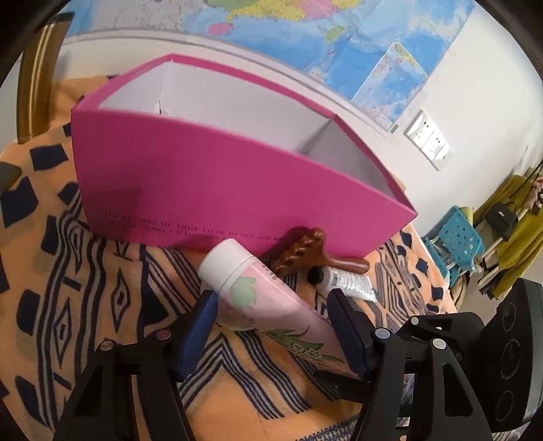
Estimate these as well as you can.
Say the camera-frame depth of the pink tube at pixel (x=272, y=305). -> ~4.1 in
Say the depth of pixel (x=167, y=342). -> ~2.6 in
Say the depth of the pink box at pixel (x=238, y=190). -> ~4.7 in
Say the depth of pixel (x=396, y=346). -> ~2.4 in
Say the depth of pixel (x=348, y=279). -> ~7.9 in
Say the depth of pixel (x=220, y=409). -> ~3.8 in
